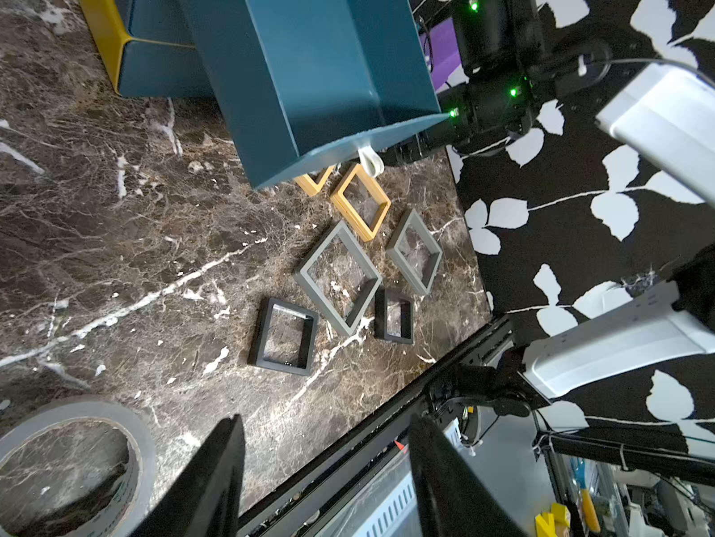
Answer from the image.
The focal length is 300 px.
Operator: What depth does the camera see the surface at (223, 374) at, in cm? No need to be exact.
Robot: 29cm
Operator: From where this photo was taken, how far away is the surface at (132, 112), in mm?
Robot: 274mm
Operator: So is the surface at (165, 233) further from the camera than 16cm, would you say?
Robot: yep
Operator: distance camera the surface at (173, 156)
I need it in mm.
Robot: 294mm
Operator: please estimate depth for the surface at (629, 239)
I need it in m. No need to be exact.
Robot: 0.64m
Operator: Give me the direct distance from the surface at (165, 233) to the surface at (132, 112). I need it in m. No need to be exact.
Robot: 0.12m
